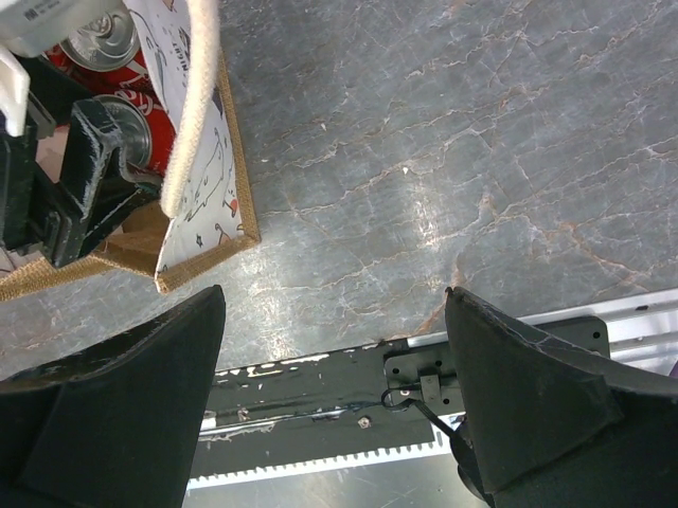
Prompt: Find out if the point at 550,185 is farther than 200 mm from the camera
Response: yes

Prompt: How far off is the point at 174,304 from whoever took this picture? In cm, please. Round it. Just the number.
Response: 40

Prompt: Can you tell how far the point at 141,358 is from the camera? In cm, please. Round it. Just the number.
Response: 9

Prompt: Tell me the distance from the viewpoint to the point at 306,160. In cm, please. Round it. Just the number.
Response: 36

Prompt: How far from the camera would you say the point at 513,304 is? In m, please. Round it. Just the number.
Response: 0.37

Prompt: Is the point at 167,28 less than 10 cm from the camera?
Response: no

